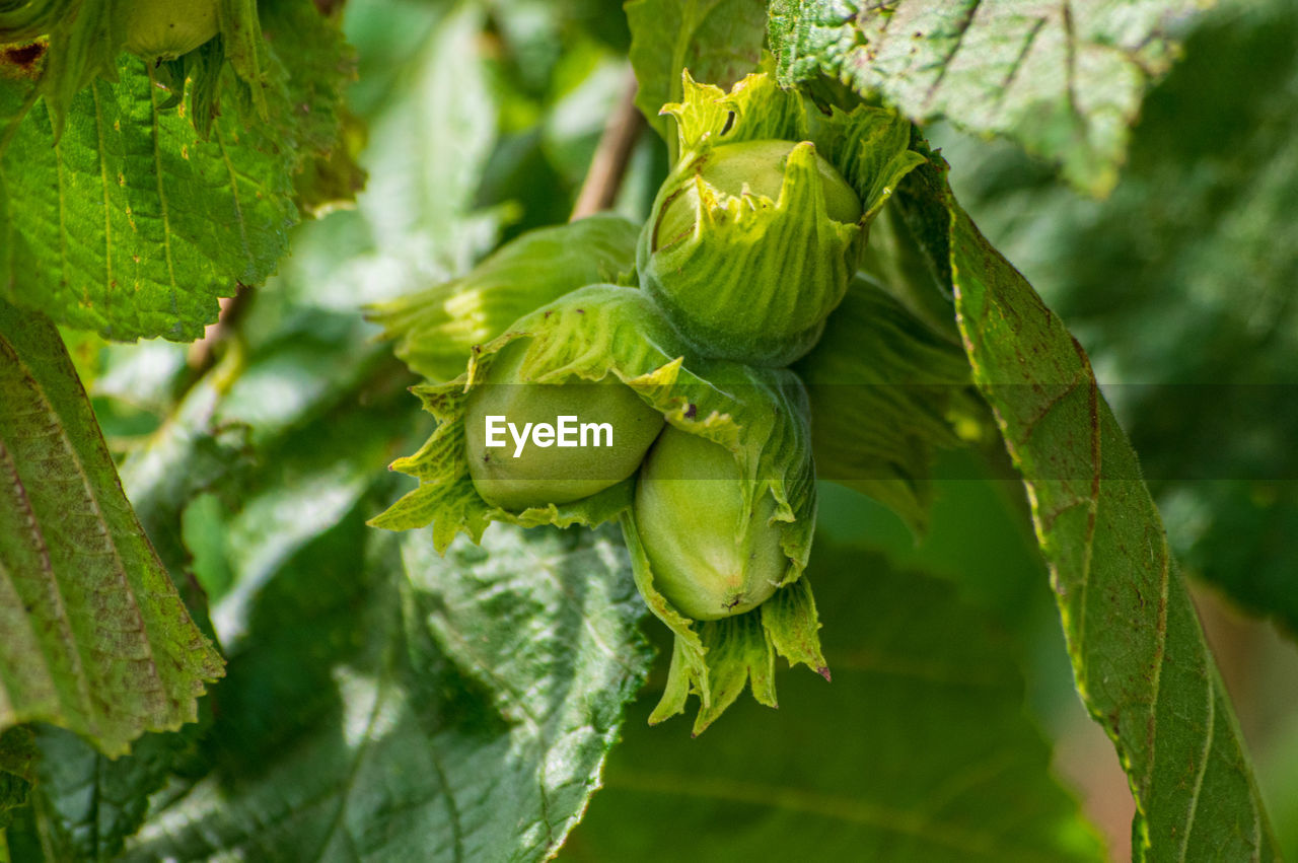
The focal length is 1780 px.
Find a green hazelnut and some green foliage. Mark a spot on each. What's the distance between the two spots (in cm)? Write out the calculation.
Green hazelnut: pixel (750, 249), depth ≈ 14.6 cm
Green foliage: pixel (1107, 567), depth ≈ 14.2 cm
Difference across the image ≈ 3.8 cm
Depth difference = 14.6 − 14.2 = 0.4 cm
Total distance = √(difference across the image² + depth difference²) = √(3.8² + 0.4²) = 3.8 cm
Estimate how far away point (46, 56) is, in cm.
14.5
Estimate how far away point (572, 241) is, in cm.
17.2
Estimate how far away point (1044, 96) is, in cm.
12.8
